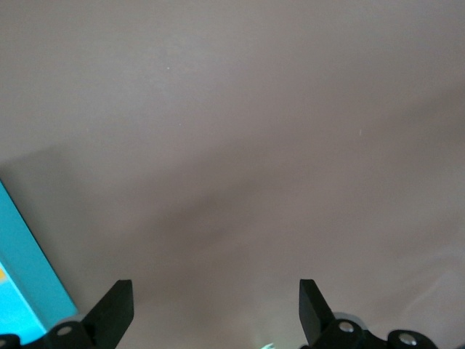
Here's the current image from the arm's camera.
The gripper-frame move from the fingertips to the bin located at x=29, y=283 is 0.302 m to the left, 0.122 m down and 0.250 m forward.
